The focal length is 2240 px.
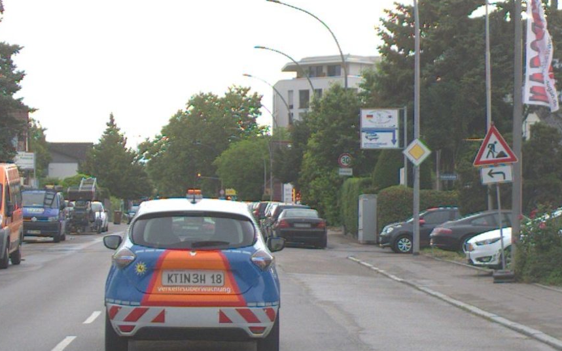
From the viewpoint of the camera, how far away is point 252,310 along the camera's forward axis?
20802 mm

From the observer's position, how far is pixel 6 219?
51495 millimetres

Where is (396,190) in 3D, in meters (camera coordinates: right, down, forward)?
(4.07, 0.54, 79.24)

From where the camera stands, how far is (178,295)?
2079 centimetres

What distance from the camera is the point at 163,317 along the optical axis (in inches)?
818

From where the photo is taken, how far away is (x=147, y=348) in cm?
2285

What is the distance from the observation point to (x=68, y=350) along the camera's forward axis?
22.5 meters

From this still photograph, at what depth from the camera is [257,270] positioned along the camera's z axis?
823 inches

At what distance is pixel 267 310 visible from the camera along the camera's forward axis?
20822 millimetres

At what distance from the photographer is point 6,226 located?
5141 centimetres

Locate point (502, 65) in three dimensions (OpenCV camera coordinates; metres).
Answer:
(7.40, -3.67, 74.93)
